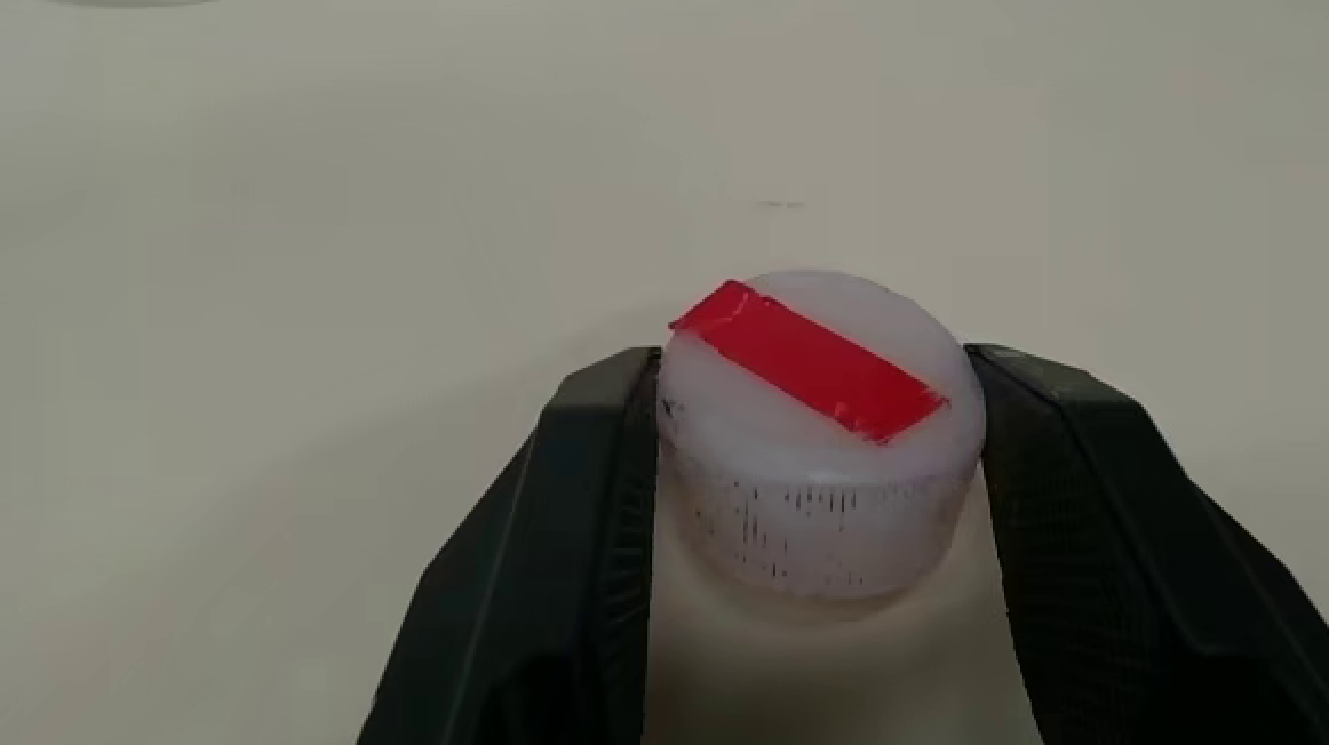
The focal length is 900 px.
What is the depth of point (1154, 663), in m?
0.062
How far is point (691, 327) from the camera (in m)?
0.095
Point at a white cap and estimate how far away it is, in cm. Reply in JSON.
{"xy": [813, 430], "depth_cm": 8.6}
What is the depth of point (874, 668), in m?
0.092
